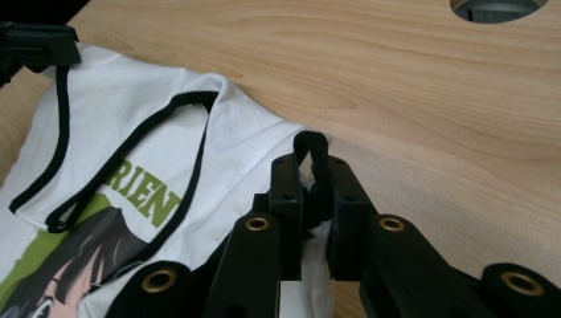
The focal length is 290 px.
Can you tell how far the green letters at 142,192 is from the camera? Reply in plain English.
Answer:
Approximately 7.9 inches.
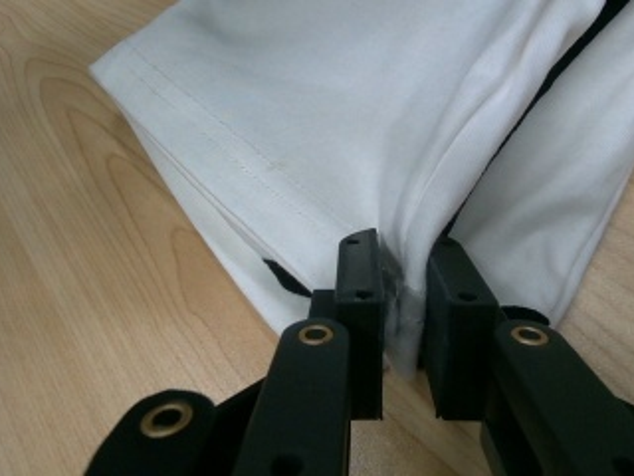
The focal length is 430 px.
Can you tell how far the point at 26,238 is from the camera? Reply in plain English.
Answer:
Approximately 7.1 inches.
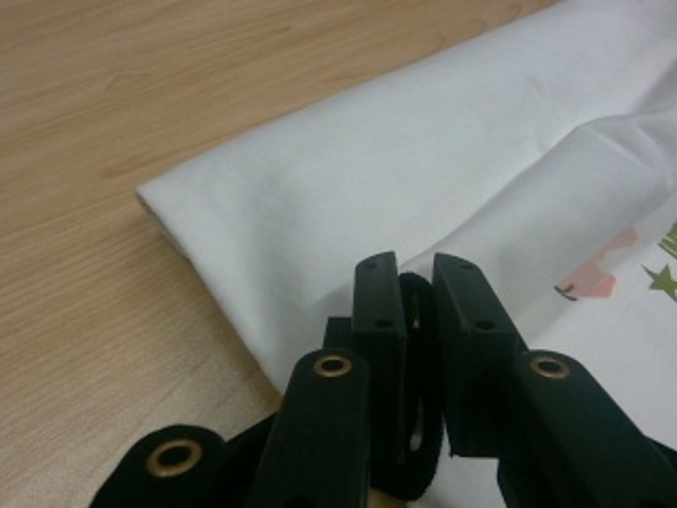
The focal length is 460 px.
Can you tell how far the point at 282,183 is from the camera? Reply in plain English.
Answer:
Approximately 5.9 inches.
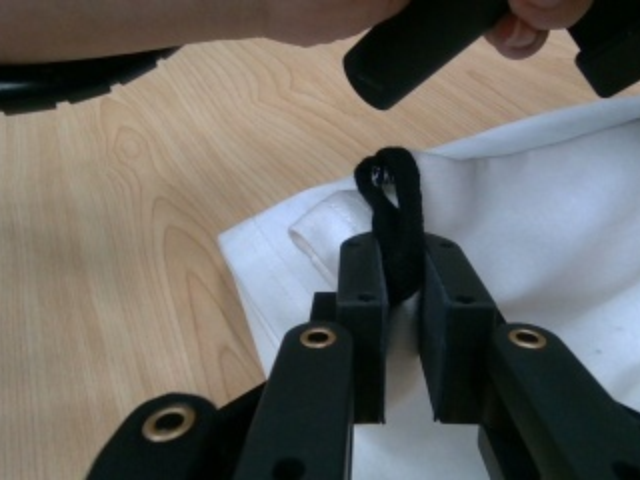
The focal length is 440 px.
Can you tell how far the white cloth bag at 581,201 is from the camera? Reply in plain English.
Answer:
Approximately 4.9 inches.
